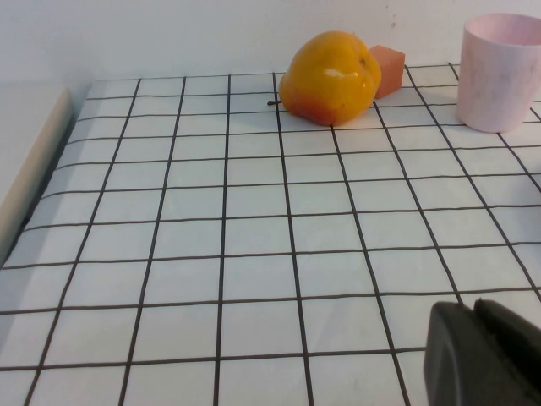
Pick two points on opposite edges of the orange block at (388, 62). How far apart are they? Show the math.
Actual size ≈ 4.6 cm
Edge pixels: (386, 47), (392, 92)
Size in the image = √((392 - 386)² + (92 - 47)²) = 45 px
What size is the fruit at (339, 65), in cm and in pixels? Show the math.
Actual size ≈ 8.1 cm
Edge pixels: (310, 119), (356, 37)
Size in the image = √((356 - 310)² + (119 - 37)²) = 94 px
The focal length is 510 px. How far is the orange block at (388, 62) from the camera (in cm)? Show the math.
Depth = focal length × actual size / size in the image = 510 × 4.6 / 45 = 52.1 cm
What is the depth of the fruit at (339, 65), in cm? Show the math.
Depth = focal length × actual size / size in the image = 510 × 8.1 / 94 = 43.9 cm
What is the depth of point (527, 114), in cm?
47.2
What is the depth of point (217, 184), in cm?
42.1
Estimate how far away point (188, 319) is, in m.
0.314
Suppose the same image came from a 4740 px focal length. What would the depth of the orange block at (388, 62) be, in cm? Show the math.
Depth = focal length × actual size / size in the image = 4740 × 4.6 / 45 = 484.5 cm
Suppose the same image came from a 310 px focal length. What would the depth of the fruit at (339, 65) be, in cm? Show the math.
Depth = focal length × actual size / size in the image = 310 × 8.1 / 94 = 26.7 cm
